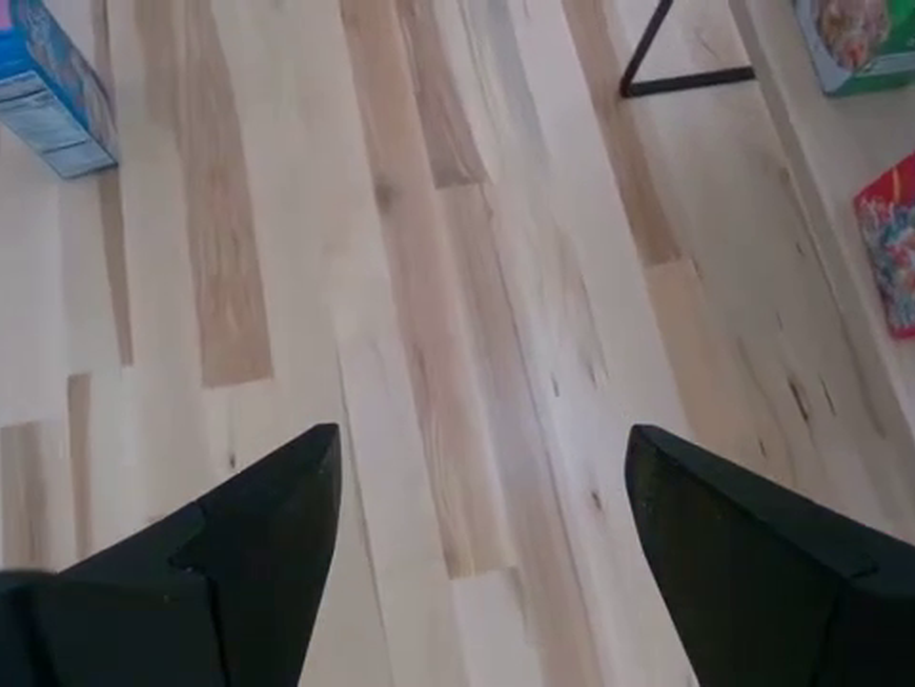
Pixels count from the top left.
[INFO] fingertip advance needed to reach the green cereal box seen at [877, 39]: 203 mm.
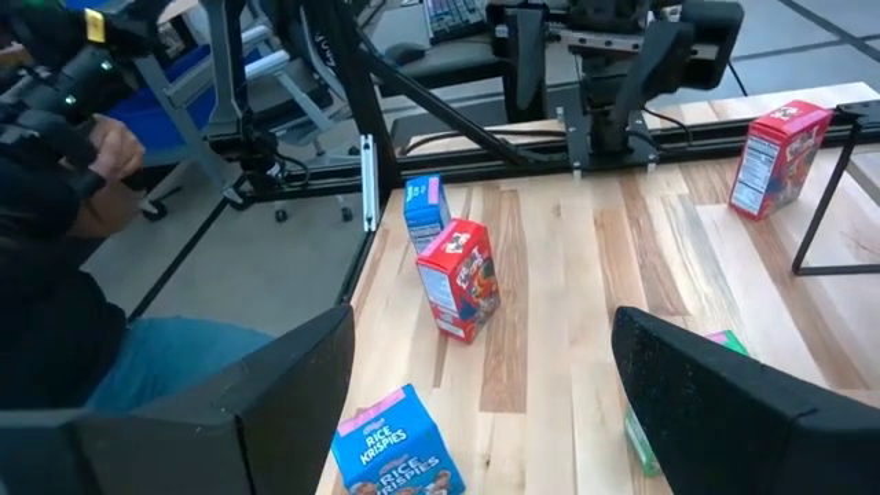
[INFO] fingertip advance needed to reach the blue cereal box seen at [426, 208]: 398 mm.
